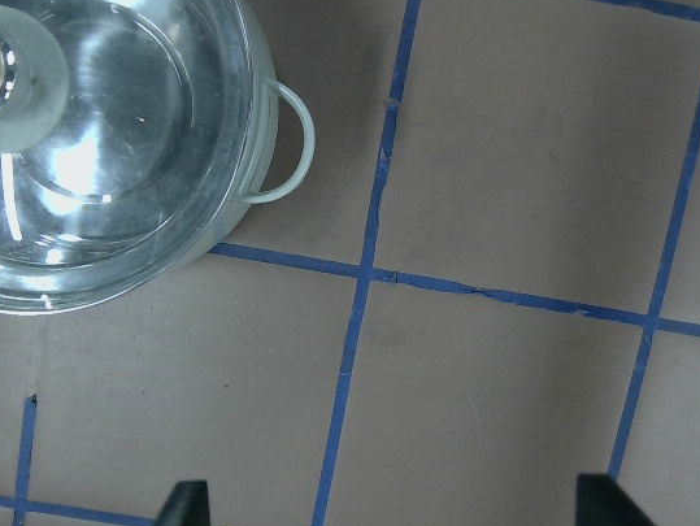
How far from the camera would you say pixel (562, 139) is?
0.467 m.
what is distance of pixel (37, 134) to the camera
0.291 m.
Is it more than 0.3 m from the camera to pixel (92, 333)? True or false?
True.
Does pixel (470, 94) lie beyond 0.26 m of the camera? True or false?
True.
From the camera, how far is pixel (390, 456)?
0.496 m.
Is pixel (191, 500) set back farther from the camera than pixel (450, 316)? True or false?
False.
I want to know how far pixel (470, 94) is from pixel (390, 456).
0.298 m.
